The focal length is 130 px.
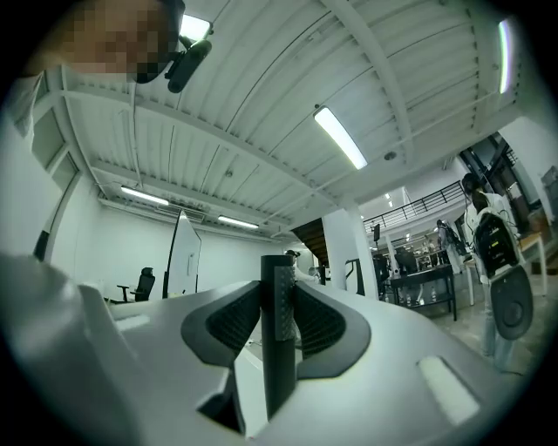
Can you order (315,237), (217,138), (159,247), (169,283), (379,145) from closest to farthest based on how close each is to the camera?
(169,283) < (217,138) < (379,145) < (159,247) < (315,237)

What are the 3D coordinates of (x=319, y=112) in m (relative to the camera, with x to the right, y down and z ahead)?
(0.407, -1.082, 1.084)

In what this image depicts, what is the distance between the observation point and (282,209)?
3.217 metres

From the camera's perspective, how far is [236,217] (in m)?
3.904

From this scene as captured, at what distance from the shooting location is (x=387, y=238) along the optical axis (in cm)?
587.2

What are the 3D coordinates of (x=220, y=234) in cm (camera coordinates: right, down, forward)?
(-196.8, 50.2, 415.7)

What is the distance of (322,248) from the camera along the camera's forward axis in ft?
14.993

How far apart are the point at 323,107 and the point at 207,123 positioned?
141.5cm

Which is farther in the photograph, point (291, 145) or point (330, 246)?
point (330, 246)

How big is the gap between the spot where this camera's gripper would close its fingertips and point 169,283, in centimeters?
119.2

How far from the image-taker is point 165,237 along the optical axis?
3.168 metres

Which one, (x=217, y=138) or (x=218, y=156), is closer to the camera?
(x=217, y=138)

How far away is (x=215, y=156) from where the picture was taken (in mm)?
1876

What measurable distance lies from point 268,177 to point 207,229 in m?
2.622

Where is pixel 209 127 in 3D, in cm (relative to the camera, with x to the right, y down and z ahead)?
(-88.6, -117.7, 136.2)

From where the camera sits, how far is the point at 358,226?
251.7 centimetres

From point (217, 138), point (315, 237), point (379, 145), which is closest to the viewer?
point (217, 138)

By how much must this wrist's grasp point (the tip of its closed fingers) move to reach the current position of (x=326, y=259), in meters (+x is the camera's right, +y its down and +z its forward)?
(1.815, 1.457, 4.650)

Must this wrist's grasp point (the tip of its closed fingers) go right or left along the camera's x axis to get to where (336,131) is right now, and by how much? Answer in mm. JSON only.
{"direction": "right", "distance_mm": 669}

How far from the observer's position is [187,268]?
1.342 m

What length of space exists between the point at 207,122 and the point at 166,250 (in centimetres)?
363.5

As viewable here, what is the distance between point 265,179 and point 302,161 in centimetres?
79.1

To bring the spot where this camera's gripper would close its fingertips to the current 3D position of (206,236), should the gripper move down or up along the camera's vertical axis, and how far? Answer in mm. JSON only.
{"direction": "down", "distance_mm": 482}

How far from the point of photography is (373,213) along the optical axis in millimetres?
6541

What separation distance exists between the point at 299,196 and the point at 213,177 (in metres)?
1.905

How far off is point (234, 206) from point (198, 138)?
181.1cm

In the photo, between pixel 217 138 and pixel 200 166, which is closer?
pixel 217 138
